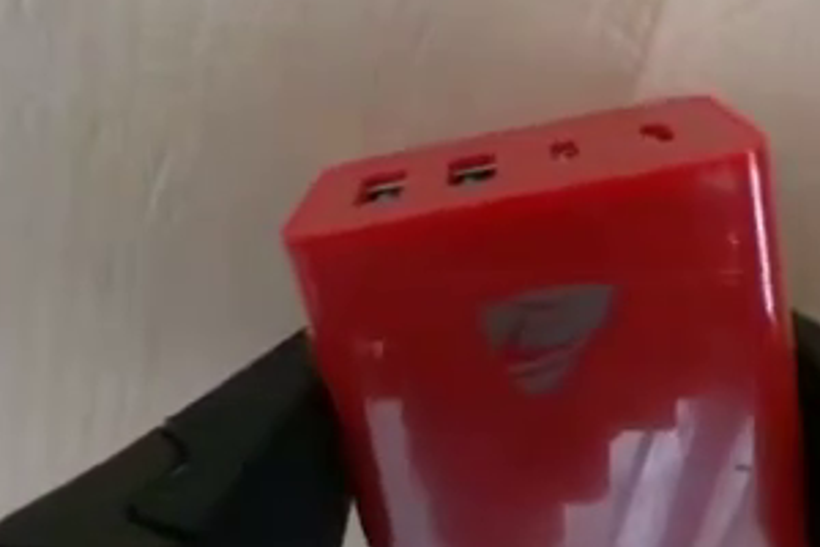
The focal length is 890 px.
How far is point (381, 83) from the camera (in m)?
0.098
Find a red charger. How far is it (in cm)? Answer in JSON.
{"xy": [537, 263], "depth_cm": 7.9}
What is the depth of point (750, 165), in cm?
7.8
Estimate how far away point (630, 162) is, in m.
0.081
